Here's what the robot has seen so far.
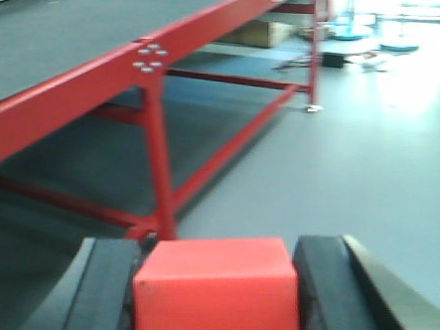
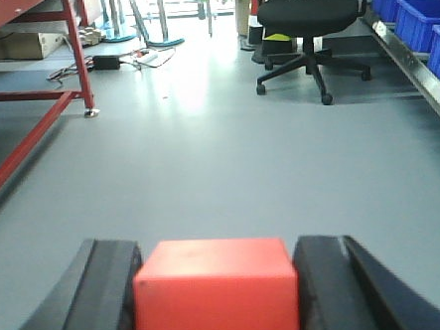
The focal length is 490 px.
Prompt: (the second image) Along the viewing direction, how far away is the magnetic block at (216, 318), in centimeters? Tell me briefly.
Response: Estimated at 9 centimetres.

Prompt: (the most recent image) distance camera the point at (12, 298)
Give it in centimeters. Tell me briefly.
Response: 154 centimetres from the camera.

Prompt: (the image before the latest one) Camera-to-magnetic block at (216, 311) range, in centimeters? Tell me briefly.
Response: Somewhere near 10 centimetres.

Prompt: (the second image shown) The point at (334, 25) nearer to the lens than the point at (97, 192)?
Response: no

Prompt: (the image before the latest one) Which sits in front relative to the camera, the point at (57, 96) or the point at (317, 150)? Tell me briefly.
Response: The point at (57, 96), I think.

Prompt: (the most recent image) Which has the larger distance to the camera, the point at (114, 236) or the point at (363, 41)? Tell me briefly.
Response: The point at (363, 41) is the more distant one.

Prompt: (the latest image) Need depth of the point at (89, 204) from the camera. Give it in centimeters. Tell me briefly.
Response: Estimated at 191 centimetres.

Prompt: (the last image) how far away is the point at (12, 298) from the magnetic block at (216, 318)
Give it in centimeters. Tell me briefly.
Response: About 162 centimetres.

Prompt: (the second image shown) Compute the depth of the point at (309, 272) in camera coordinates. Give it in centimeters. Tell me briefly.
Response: It's 10 centimetres away.

